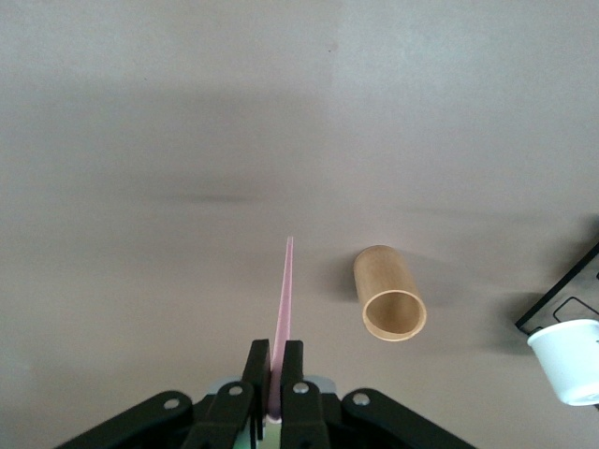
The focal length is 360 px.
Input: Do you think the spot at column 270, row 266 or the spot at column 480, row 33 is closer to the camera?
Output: the spot at column 480, row 33
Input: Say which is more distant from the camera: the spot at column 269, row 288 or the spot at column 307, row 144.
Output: the spot at column 269, row 288
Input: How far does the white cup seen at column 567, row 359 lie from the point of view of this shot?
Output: 470 mm
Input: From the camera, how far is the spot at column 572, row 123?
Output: 480 mm
